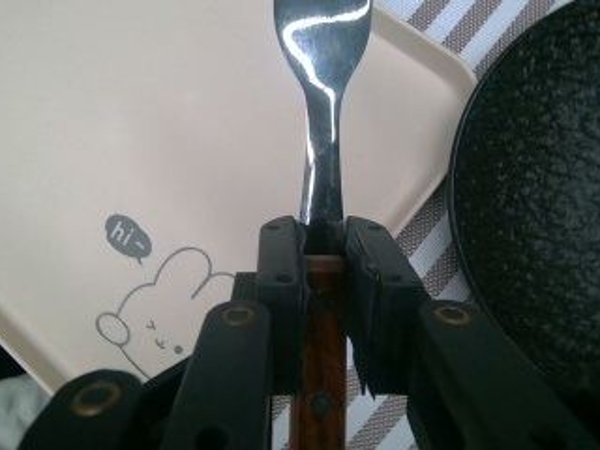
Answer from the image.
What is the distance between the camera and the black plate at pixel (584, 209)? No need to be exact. The range from the camera to the black plate at pixel (584, 209) is 20 cm.
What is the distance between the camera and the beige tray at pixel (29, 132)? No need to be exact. The range from the camera to the beige tray at pixel (29, 132) is 24 cm.
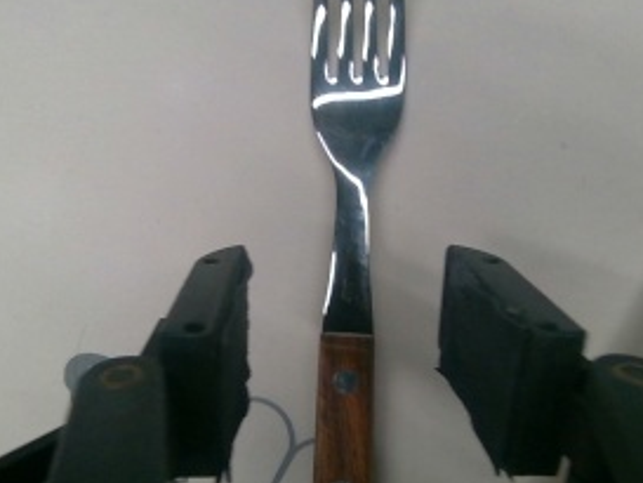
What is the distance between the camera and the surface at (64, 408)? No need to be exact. The range from the camera to the surface at (64, 408) is 14 cm.
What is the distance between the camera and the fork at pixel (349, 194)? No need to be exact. The range from the camera to the fork at pixel (349, 194) is 13 cm.
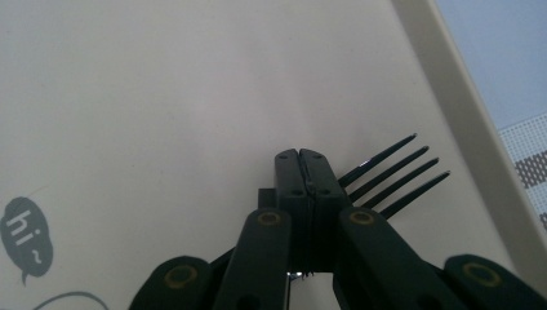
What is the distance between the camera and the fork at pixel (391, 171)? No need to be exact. The range from the camera to the fork at pixel (391, 171) is 11 cm.
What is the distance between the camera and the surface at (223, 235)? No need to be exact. The range from the camera to the surface at (223, 235) is 11 cm.
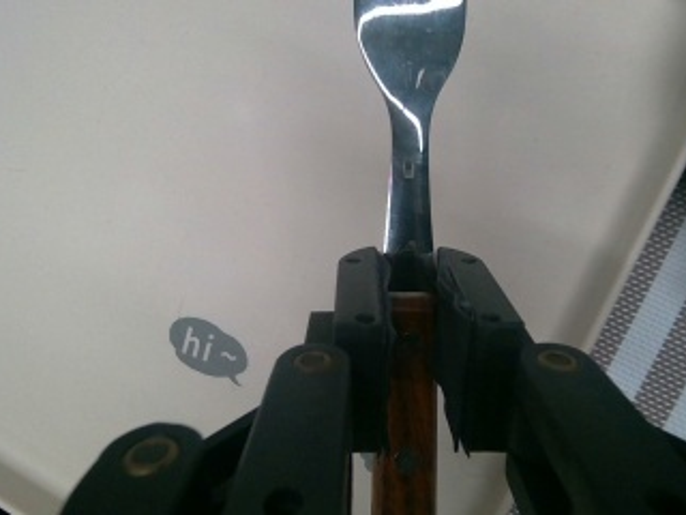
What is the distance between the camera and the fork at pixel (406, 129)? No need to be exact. The range from the camera to the fork at pixel (406, 129) is 10 cm.
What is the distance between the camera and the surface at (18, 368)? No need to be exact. The range from the camera to the surface at (18, 368) is 19 cm.
